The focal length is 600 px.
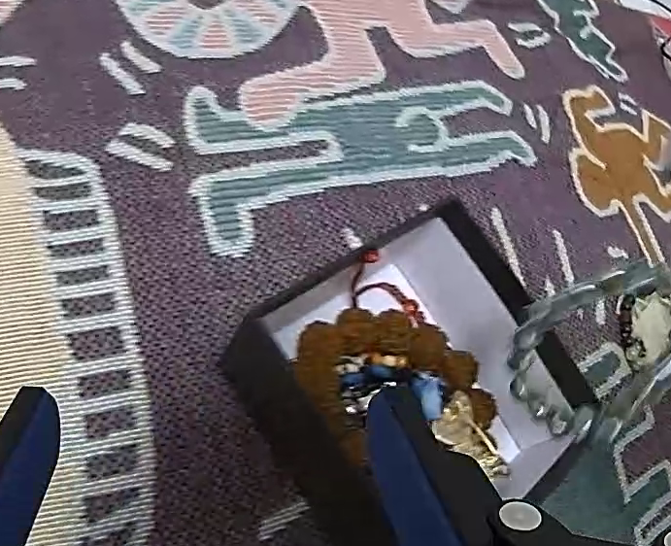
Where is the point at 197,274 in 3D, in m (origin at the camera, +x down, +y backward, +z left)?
(0.001, -0.248, 0.058)

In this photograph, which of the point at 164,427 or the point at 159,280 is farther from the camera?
the point at 159,280

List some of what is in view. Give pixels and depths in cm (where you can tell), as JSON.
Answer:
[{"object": "black jewelry box", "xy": [263, 372], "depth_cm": 20.0}, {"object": "bracelet", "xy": [559, 343]}]

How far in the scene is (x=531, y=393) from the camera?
0.784 ft

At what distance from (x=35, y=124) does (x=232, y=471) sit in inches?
7.13

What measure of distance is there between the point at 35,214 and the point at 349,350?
0.472 ft

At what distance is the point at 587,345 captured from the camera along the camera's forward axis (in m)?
0.32

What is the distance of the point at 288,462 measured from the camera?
0.726ft

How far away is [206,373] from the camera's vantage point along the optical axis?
23.1 centimetres

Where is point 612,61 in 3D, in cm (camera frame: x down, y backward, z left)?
(-18.3, -48.2, -26.1)

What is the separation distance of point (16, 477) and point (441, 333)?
0.666 ft

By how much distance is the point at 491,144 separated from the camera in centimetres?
35.6

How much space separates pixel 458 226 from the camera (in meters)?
0.24

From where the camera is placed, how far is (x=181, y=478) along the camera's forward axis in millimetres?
210

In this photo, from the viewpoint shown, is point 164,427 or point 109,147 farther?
point 109,147

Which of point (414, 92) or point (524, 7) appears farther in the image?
point (524, 7)

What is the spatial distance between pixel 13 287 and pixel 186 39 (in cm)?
17.3

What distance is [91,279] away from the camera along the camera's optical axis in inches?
9.02
